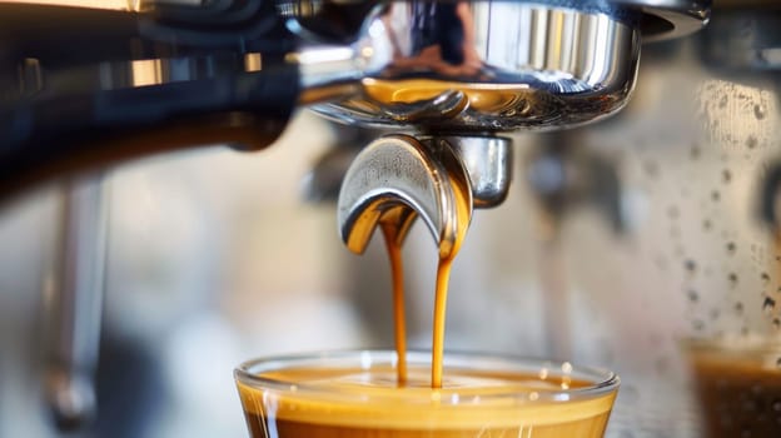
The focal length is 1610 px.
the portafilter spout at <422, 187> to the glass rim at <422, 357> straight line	2.6 inches.
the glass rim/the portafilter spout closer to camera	The portafilter spout.
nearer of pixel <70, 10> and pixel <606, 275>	Pixel <70, 10>.
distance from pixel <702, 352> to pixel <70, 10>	6.3 inches.
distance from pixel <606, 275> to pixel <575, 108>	4.6 inches.
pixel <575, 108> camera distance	10.2 inches.
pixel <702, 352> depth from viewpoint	13.5 inches.
